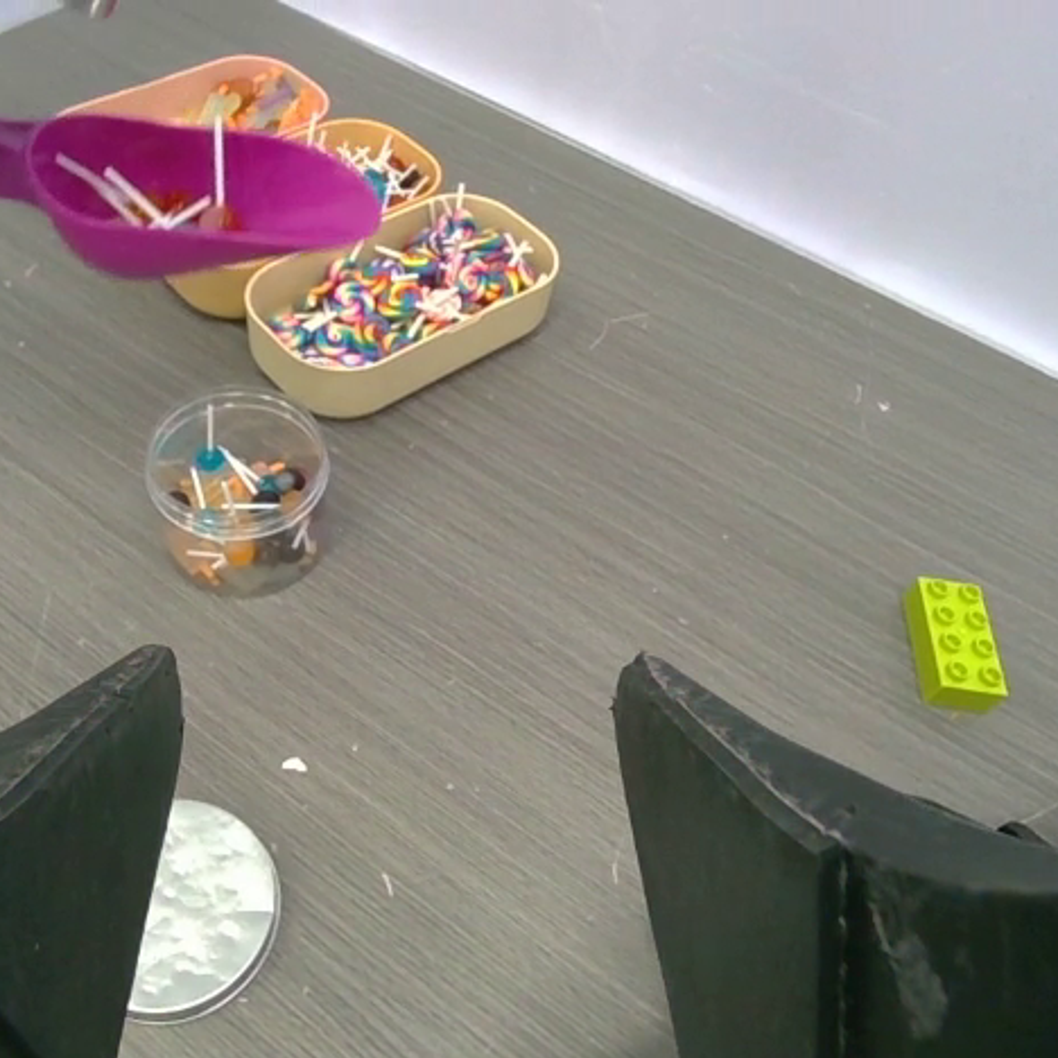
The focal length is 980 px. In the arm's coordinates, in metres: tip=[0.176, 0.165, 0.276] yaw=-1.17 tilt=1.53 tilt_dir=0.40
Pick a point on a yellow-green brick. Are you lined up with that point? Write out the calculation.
Yellow-green brick: pixel (950, 627)
Where the gripper would land if it went straight down: (344, 1045)
Error right in the picture ≈ 0.286 m
Error up in the picture ≈ 0.185 m
Picture right, in the arm's axes = (cos(yaw), sin(yaw)) = (cos(-1.17), sin(-1.17)) = (0.390, -0.921)
Picture up, in the arm's axes = (-sin(yaw), cos(yaw)) = (0.921, 0.390)
Move = error right × picture right + error up × picture up = 0.286 × (0.390, -0.921) + 0.185 × (0.921, 0.390) = (0.282, -0.191) m
Goal = tip + move = (0.176, 0.165) + (0.282, -0.191) = (0.458, -0.026) m
Length of the move = √(0.282² + (-0.191)²) = 0.341 m
Lined up (within 0.02 m)? 0.341 ≥ 0.02, so no
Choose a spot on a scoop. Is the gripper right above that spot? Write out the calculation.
Scoop: pixel (304, 204)
Where the gripper would land if it went straight down: (344, 1045)
Error right in the picture ≈ -0.031 m
Error up in the picture ≈ 0.229 m
Picture right, in the arm's axes = (cos(yaw), sin(yaw)) = (cos(-1.17), sin(-1.17)) = (0.390, -0.921)
Picture up, in the arm's axes = (-sin(yaw), cos(yaw)) = (0.921, 0.390)
Move = error right × picture right + error up × picture up = -0.031 × (0.390, -0.921) + 0.229 × (0.921, 0.390) = (0.199, 0.118) m
Goal = tip + move = (0.176, 0.165) + (0.199, 0.118) = (0.375, 0.283) m
Length of the move = √(0.199² + 0.118²) = 0.231 m
Lined up (within 0.02 m)? 0.231 ≥ 0.02, so no
